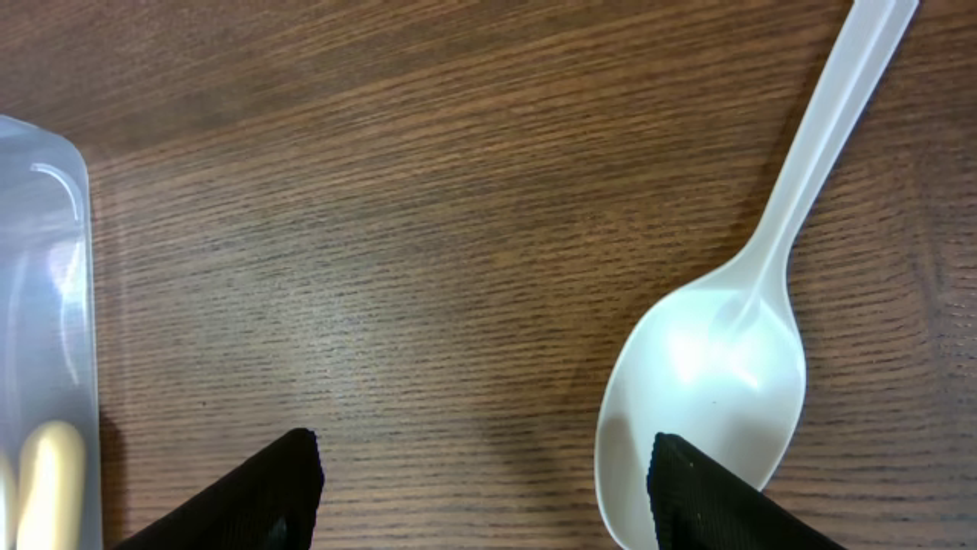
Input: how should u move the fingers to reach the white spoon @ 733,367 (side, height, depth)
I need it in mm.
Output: 55 millimetres to the right, 7 millimetres up, 18 millimetres forward.
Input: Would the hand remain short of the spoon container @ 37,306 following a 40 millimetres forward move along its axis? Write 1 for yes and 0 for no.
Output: 1
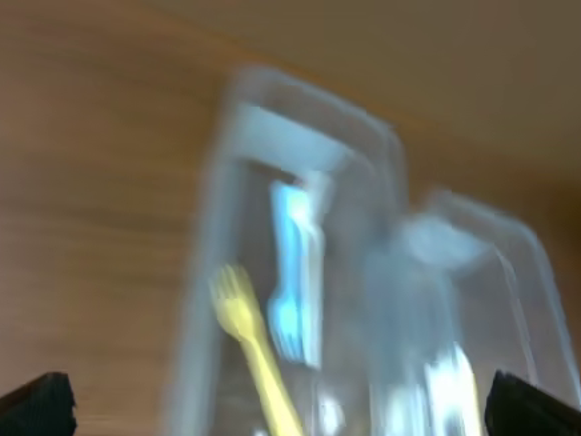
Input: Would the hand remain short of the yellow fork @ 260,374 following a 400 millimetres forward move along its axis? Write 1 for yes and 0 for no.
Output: 0
